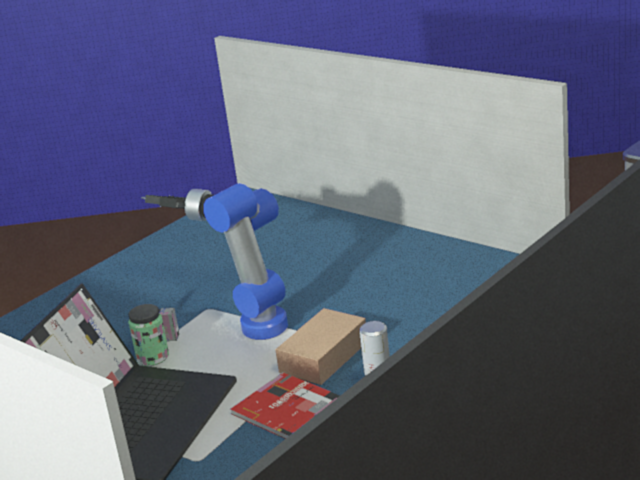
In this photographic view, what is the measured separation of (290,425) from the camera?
2.212m

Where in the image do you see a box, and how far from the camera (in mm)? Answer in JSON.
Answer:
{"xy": [320, 346], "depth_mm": 2367}

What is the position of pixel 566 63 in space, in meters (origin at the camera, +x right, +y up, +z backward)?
(1.014, 0.726, -4.745)

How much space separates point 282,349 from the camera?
237.3cm

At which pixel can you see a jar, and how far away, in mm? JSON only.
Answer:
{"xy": [148, 334], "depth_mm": 2449}

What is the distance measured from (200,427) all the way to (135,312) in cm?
34.3

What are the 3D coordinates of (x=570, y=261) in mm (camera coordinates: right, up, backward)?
(478, -41, -2201)

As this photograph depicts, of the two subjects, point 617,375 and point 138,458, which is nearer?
point 138,458

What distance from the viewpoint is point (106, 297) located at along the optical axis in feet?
9.187

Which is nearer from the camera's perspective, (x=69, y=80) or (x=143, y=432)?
(x=143, y=432)

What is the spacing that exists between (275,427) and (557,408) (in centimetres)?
56.3

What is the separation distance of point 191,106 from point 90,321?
247.4cm

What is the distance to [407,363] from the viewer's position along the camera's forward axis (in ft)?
6.011

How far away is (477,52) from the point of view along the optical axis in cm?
471.1

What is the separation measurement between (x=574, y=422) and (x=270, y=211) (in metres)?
0.792

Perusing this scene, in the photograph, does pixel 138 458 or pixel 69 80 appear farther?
pixel 69 80

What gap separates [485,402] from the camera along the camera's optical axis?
2057 millimetres

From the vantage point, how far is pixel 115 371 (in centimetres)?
241.1

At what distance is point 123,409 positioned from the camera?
91.61 inches
